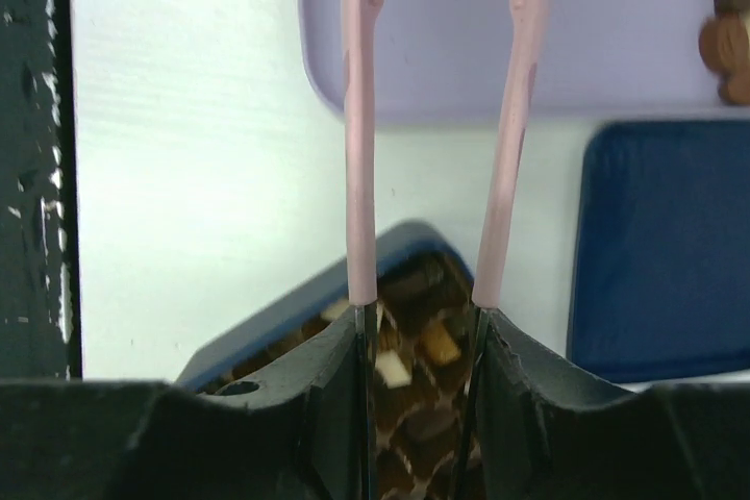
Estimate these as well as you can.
(1) To push the blue lid off the nearer of the photo's left and right edges, which side of it do I poke, right or left?
Solution: Left
(2) If the robot's rightward approach in the camera view was meant to end in line with the blue lid, which error did it make, stopped short or overshot?
Solution: Stopped short
